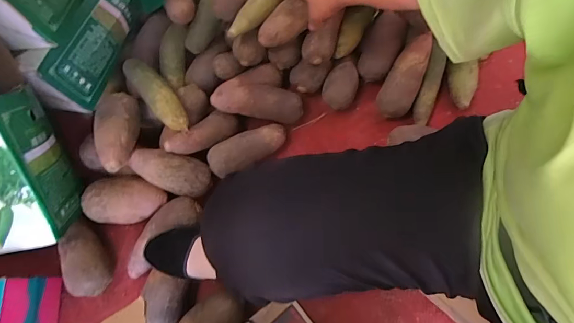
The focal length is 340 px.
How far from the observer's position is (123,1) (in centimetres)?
70.8

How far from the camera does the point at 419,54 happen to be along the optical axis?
690 millimetres

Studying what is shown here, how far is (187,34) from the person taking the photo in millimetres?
735

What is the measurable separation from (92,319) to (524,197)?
2.409ft

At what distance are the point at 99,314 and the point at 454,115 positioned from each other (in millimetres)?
841

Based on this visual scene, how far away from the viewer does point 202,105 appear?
0.718 m

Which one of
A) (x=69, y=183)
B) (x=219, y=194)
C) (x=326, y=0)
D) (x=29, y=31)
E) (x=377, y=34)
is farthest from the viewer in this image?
(x=377, y=34)

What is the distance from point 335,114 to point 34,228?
2.030 ft

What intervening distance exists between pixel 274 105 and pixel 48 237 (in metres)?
0.476

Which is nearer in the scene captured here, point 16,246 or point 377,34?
point 16,246

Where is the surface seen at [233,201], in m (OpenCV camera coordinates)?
(-0.044, 0.033, 0.281)

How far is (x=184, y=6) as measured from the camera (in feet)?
2.275

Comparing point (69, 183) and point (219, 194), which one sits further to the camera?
point (69, 183)

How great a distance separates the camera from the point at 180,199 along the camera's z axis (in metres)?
0.648

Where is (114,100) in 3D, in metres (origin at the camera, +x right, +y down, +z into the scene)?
(-0.335, -0.118, 0.657)

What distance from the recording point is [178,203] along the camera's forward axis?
0.642 metres

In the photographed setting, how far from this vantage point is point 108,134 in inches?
24.77

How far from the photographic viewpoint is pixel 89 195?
0.645 m

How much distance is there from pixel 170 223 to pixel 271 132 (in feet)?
0.872

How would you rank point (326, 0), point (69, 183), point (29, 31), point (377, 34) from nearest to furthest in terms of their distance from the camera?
point (326, 0) < point (29, 31) < point (69, 183) < point (377, 34)

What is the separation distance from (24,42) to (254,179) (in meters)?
0.573

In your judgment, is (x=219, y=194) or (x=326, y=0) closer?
(x=219, y=194)

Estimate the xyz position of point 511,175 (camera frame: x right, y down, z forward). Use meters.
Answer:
(0.190, 0.012, 0.286)
